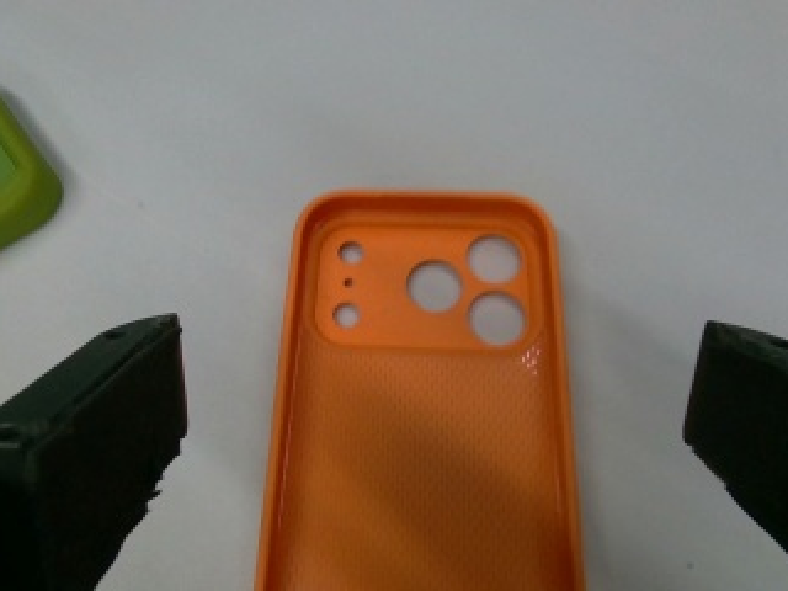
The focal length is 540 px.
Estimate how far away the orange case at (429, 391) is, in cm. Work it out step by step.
Real size ≈ 7.7 cm
Edge pixels: (277, 391), (567, 391)
Size in the image = 567 − 277 = 290 px
Depth = focal length × real size / size in the image = 540 × 7.7 / 290 = 14.3 cm
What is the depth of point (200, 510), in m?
0.139
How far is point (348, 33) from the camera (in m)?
0.206
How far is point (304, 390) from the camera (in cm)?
14.9
